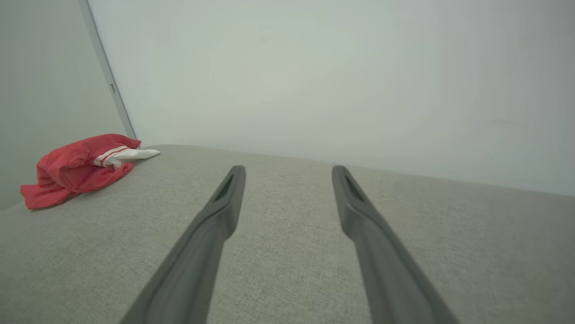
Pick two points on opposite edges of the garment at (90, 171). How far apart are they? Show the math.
True size ≈ 9.6 cm
Edge pixels: (79, 140), (97, 190)
Apparent size = √((97 - 79)² + (190 - 140)²) = 53 px
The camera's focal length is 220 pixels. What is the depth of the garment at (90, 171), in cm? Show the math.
Distance = focal length · true size / apparent size = 220 · 9.6 / 53 = 39.8 cm
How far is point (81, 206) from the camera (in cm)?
36.1
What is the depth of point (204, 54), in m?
0.659
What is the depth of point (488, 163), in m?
0.475
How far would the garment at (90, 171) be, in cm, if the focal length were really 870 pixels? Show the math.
Distance = focal length · true size / apparent size = 870 · 9.6 / 53 = 157.6 cm
